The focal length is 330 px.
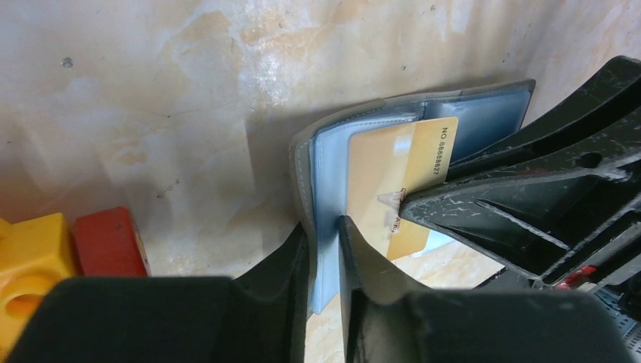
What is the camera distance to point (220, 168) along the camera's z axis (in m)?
0.116

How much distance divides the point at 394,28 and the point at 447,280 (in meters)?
0.216

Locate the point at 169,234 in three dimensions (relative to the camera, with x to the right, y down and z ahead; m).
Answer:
(-0.056, 0.019, 0.117)

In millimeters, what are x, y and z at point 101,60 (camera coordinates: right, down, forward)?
(-58, -32, 84)

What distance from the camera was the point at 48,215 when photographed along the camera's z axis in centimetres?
9.3

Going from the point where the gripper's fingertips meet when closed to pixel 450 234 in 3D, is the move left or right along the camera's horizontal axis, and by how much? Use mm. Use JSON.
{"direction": "right", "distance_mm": 63}

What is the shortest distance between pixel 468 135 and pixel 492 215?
0.041 meters

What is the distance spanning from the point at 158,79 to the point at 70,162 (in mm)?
34

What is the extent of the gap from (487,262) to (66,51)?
33.1cm

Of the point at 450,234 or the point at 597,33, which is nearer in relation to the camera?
the point at 450,234

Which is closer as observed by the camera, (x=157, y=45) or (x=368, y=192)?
(x=157, y=45)

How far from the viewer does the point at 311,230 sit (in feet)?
0.434

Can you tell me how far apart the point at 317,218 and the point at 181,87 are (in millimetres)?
68

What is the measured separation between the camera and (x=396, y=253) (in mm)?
186

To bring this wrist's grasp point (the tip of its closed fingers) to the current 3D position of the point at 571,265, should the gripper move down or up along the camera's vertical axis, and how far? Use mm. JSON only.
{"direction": "down", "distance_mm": 20}

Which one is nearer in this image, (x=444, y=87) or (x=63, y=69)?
(x=63, y=69)

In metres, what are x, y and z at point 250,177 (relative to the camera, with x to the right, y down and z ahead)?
(-0.029, -0.002, 0.124)

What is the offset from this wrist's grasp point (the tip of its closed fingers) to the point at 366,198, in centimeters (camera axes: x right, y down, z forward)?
(1.9, -1.2, 0.1)

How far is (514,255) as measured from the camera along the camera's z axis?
0.554 ft

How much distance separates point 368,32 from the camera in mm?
124

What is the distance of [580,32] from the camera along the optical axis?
20.9 centimetres

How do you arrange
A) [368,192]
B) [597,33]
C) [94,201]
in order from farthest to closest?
[597,33] → [368,192] → [94,201]

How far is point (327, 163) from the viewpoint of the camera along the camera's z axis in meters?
0.124

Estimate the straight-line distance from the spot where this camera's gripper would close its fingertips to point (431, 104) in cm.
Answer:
7.4

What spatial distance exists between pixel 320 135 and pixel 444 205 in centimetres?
7.6

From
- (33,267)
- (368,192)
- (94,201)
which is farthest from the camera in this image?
(368,192)

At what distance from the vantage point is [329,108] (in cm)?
13.0
